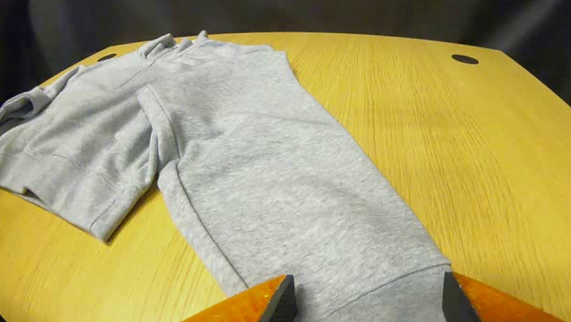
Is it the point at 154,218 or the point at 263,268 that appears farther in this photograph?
the point at 154,218

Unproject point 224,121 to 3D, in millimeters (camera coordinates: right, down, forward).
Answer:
(-65, -45, 309)

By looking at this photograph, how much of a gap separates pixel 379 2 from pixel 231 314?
0.702 meters

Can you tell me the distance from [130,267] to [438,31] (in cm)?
73.9

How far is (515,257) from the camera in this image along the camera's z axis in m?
0.148

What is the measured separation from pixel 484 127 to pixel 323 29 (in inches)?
20.27

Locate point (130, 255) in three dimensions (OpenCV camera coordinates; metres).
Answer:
(-0.122, 0.077, 0.194)

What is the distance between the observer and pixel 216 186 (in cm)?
23.3

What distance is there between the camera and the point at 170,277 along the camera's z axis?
7.03 inches

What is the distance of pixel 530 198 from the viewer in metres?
0.185

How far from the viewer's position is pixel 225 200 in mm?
220

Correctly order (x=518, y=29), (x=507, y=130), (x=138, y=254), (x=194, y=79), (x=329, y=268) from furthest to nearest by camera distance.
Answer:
(x=518, y=29)
(x=194, y=79)
(x=507, y=130)
(x=138, y=254)
(x=329, y=268)

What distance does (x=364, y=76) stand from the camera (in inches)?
16.03

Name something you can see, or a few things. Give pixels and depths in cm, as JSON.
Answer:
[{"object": "table", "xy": [519, 183], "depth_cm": 20.2}]

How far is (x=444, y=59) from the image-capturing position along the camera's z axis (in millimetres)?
475

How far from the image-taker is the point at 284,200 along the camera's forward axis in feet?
0.689

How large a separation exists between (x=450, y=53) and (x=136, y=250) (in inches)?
24.61

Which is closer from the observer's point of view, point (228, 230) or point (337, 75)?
point (228, 230)
